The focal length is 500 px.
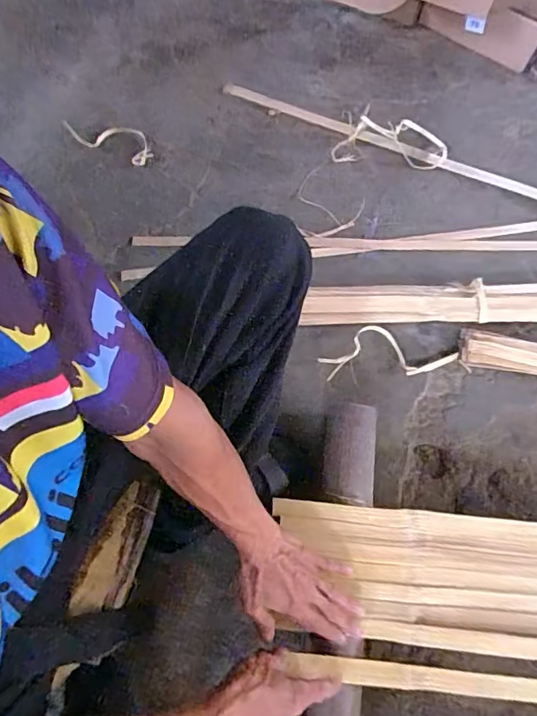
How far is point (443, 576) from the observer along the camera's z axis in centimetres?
61.0

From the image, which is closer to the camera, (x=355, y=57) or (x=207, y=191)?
(x=207, y=191)

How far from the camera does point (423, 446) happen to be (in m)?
0.728

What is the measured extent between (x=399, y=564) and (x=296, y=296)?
1.164ft

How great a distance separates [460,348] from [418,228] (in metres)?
0.234

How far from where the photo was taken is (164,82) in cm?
103.5

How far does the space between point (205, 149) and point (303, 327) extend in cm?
44.2

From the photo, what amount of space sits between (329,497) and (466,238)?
52.1 centimetres

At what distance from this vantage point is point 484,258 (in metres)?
0.857

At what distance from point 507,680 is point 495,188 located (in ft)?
2.460

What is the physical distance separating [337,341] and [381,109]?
542 mm

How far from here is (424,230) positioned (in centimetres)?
86.3

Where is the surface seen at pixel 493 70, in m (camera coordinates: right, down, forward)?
(0.466, -0.599, 1.022)

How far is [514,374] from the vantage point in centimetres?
76.8

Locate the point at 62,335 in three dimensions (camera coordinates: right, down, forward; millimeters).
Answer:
(-106, -12, 254)

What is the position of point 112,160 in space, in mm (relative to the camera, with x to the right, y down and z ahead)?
(-288, -364, 892)

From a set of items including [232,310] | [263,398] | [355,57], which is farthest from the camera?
[355,57]

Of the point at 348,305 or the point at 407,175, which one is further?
the point at 407,175

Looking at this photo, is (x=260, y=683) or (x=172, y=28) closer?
(x=260, y=683)

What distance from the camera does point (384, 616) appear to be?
0.582 meters

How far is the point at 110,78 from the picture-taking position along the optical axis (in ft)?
3.432

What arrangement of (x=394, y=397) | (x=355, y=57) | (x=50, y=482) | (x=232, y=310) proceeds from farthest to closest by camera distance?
1. (x=355, y=57)
2. (x=394, y=397)
3. (x=232, y=310)
4. (x=50, y=482)

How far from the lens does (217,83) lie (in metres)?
1.006
